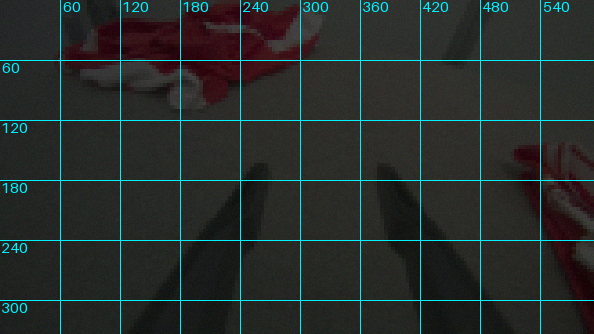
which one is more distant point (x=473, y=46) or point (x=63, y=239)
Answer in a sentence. Between point (x=473, y=46) and point (x=63, y=239), the greater distance from the camera belongs to point (x=473, y=46).
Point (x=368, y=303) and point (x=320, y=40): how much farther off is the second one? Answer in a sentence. The depth offset of point (x=320, y=40) relative to point (x=368, y=303) is 24.2 cm.
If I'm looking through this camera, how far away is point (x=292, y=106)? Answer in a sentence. The estimated depth of point (x=292, y=106) from the camera is 26.5 cm.
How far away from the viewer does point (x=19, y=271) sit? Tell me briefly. The image puts point (x=19, y=271) at a depth of 15.6 cm.
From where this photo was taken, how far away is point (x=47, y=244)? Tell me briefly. The camera sees point (x=47, y=244) at a depth of 16.5 cm.
